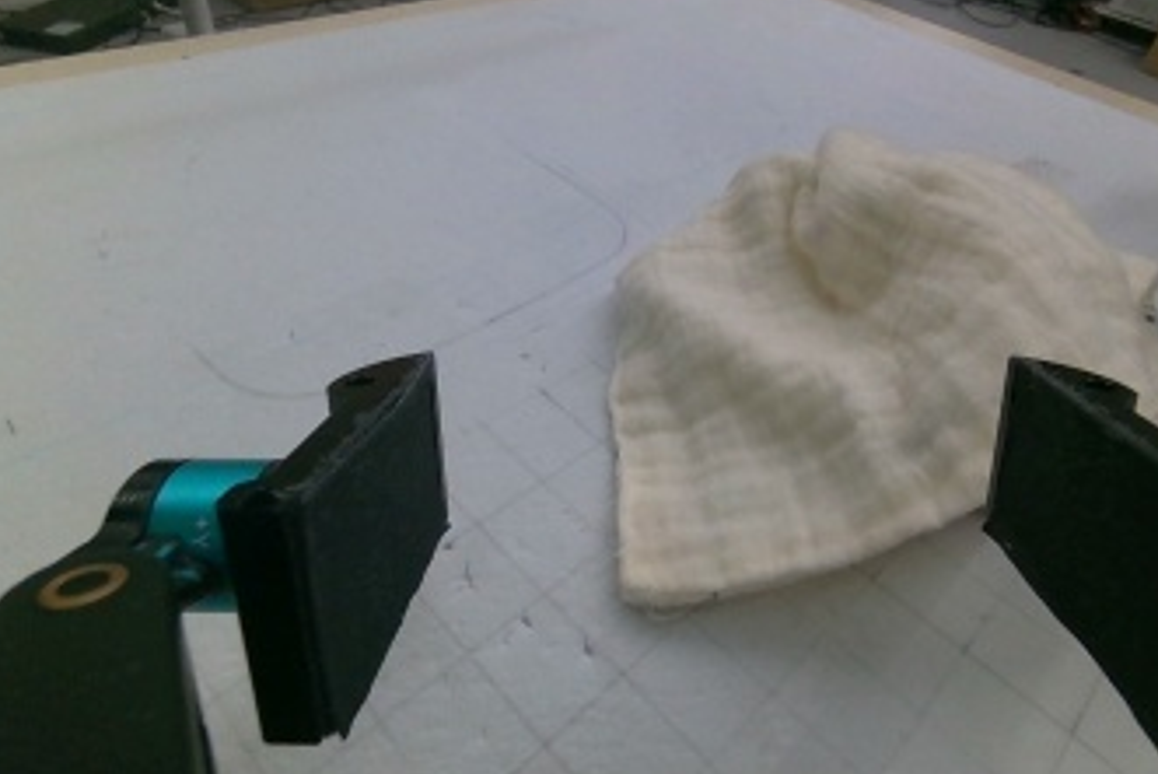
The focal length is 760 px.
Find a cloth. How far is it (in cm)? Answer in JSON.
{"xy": [830, 313], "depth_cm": 20.1}
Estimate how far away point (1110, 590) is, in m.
0.077
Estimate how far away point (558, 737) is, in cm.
14.2
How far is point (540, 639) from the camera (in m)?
0.156
